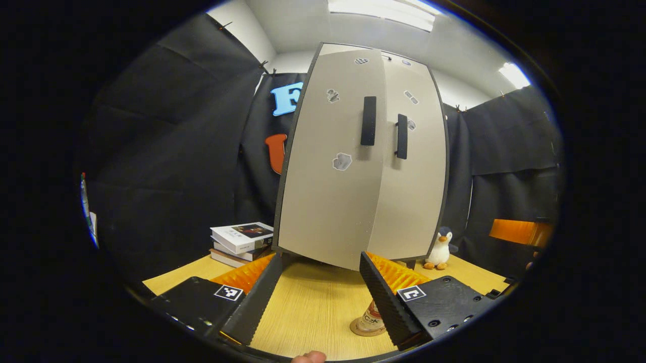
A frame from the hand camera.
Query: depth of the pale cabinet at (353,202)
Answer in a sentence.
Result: The camera is 0.343m from the pale cabinet at (353,202).
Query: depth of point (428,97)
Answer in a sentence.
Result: The camera is 0.375m from point (428,97).
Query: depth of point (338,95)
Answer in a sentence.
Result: The camera is 0.374m from point (338,95).
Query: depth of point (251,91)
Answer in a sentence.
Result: The camera is 0.886m from point (251,91).
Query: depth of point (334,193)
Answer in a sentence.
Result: The camera is 0.362m from point (334,193).
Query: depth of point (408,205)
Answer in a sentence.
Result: The camera is 0.379m from point (408,205).
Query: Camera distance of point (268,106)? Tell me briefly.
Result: Maybe 0.923m.
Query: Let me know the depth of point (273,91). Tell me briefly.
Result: Around 0.930m.
